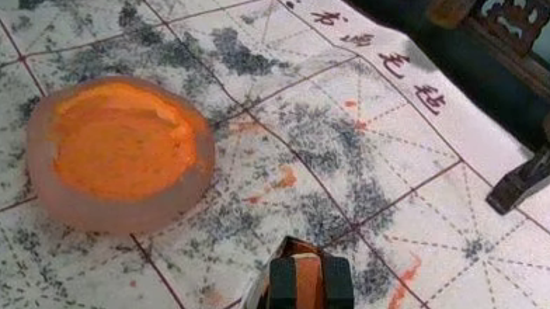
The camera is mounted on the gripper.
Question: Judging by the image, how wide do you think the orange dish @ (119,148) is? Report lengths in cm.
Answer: Probably around 9.2 centimeters.

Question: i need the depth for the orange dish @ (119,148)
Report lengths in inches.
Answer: The depth is 11.1 inches.

